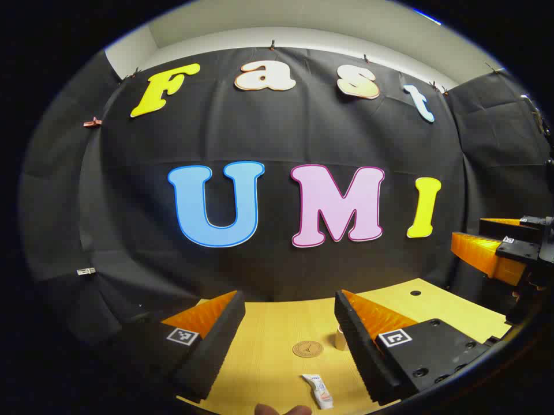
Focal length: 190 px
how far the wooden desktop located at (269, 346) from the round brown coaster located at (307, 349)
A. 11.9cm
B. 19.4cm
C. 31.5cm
A

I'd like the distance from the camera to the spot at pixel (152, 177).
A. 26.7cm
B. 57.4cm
B

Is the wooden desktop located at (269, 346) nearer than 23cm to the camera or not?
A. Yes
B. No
B

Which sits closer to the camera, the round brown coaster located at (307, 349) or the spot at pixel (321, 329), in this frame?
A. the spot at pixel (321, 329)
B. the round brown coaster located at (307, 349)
B

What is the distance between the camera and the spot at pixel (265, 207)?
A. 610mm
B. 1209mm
A

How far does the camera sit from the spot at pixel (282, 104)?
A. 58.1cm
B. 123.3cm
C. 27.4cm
A

